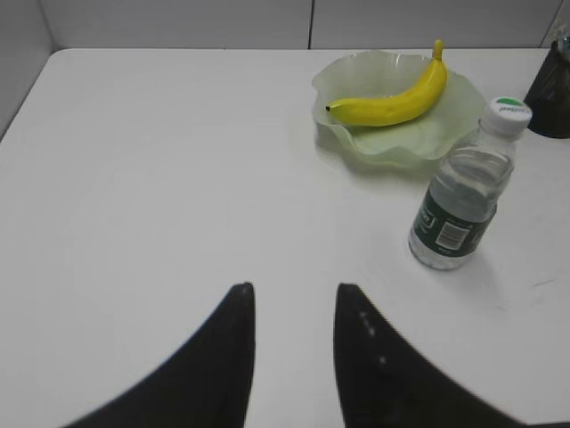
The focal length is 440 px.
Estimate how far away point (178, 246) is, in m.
0.428
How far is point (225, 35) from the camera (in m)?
0.686
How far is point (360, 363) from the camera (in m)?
0.086
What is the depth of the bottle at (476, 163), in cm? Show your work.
Physical size ≈ 16.6 cm
Opposite edges: (433, 267), (505, 97)
Apparent size = √((505 - 433)² + (267 - 97)²) = 185 px
Distance from the camera = focal length · physical size / apparent size = 440 · 16.6 / 185 = 39.5 cm
